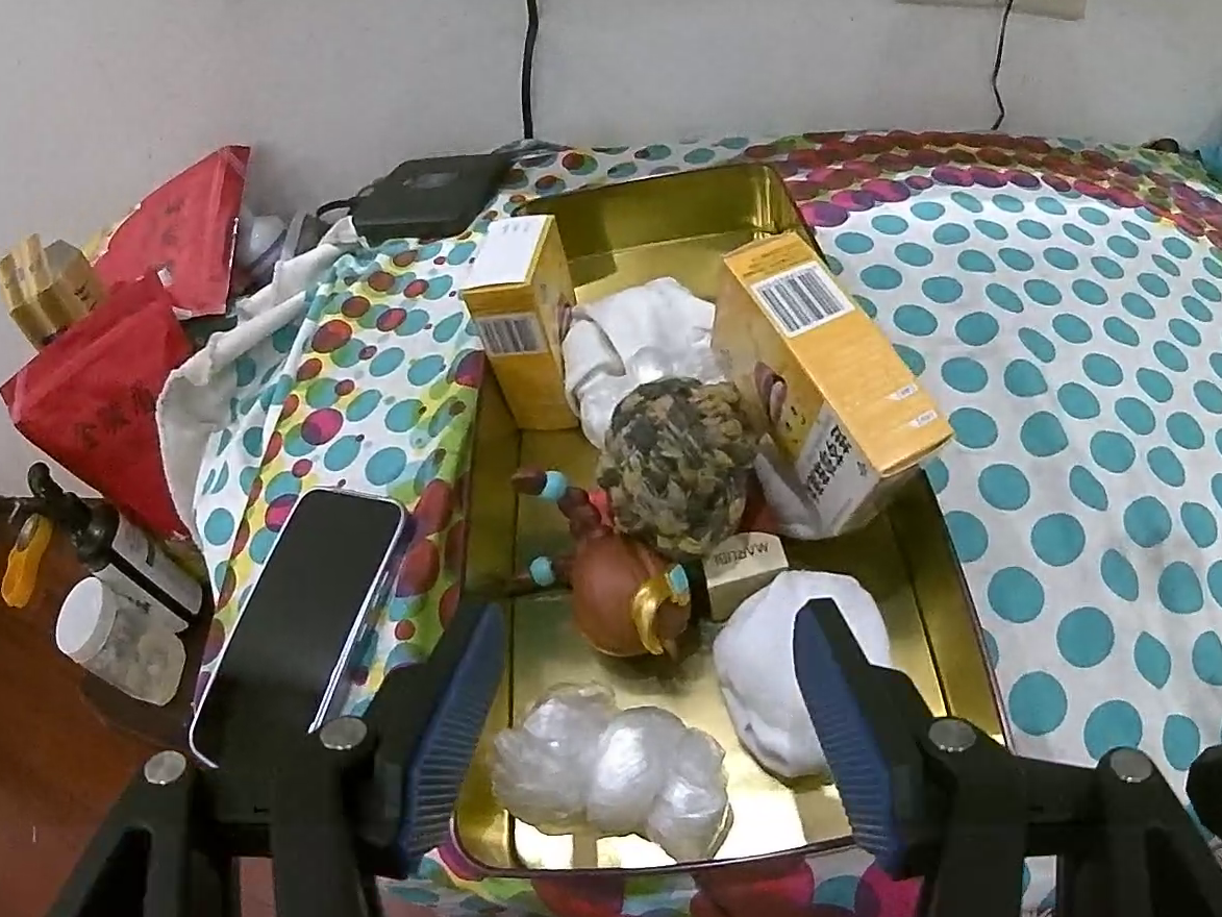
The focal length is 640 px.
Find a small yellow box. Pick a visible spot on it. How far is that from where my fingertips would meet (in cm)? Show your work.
Where the fingertips would meet: at (646, 602), depth ~ 13.1 cm
Small yellow box: at (515, 292), depth ~ 23.8 cm
Forward = object depth - fingertip depth = 23.8 - 13.1 = 10.7 cm
Right of the fingertips ~ -5.0 cm
Down from the fingertips ~ -9.0 cm
Distance = sqrt(forward**2 + right**2 + down**2) = sqrt(10.7**2 + (-5.0)**2 + (-9.0)**2) = 14.8 cm
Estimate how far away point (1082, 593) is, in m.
0.209
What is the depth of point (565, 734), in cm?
17.0
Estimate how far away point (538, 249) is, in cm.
25.0
